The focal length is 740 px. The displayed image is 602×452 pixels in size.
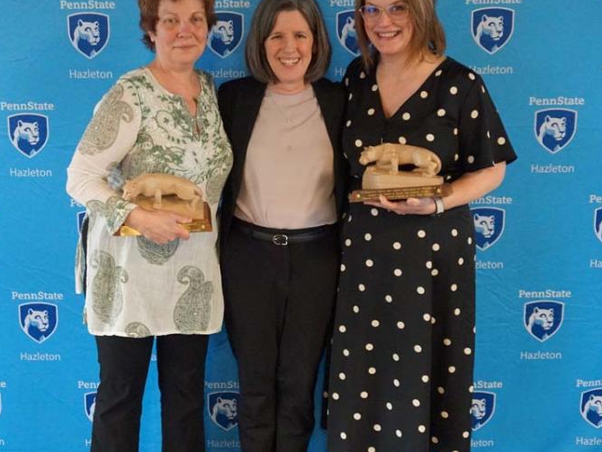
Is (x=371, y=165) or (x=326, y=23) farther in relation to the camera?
(x=326, y=23)

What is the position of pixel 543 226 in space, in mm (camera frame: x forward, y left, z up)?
(2540, -829, -2)

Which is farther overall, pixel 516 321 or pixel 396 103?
pixel 516 321

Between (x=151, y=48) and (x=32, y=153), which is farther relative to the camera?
(x=32, y=153)

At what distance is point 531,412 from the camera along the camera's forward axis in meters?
2.67

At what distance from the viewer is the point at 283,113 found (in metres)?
2.15

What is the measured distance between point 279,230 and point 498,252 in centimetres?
85

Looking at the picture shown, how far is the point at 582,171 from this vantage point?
2.50 m

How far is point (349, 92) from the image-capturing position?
222 centimetres

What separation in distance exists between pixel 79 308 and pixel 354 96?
1.21 metres

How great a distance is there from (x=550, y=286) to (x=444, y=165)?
29.8 inches

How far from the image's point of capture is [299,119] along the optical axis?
2.15 meters

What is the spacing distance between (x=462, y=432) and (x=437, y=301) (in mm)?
423

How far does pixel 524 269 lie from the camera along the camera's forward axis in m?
2.56

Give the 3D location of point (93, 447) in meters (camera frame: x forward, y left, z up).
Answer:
(2.20, 0.62, -0.66)

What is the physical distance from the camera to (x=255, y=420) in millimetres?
2341

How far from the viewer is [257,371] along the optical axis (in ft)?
7.48

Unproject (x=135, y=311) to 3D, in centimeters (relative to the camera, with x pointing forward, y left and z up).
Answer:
(205, 46, -24)

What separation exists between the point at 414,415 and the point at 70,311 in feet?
4.04

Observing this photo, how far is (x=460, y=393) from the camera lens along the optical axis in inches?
87.4

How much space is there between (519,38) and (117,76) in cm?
132
